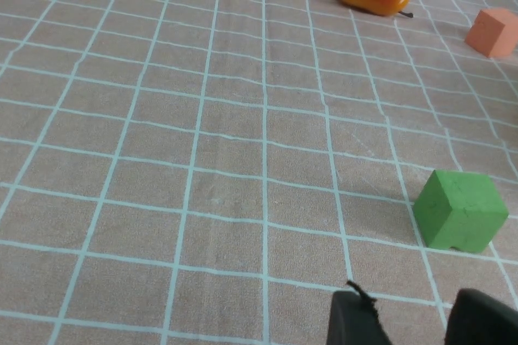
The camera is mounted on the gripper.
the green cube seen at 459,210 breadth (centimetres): 5.7
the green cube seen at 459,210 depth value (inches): 11.5
